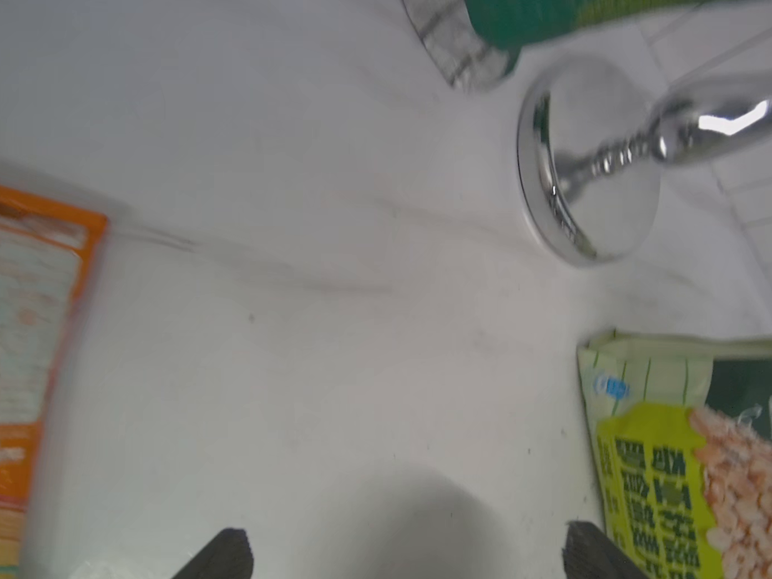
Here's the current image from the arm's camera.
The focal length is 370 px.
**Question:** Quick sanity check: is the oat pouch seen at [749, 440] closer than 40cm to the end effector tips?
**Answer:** Yes.

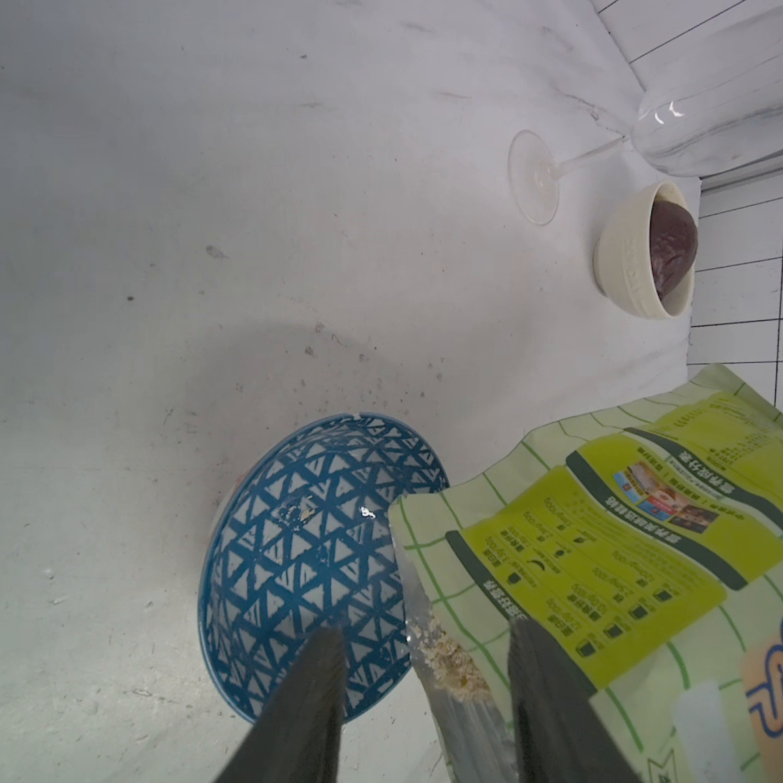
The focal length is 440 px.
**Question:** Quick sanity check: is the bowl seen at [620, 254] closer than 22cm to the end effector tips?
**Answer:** No.

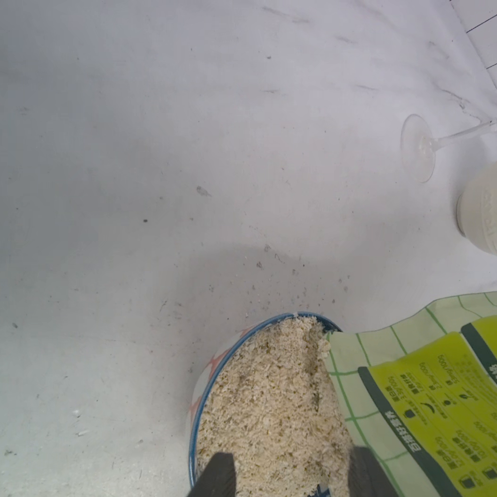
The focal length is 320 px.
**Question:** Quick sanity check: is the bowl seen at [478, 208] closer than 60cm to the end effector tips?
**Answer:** Yes.

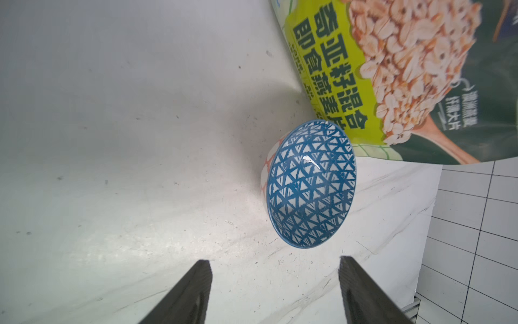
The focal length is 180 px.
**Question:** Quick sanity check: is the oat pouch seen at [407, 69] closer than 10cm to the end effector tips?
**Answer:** No.

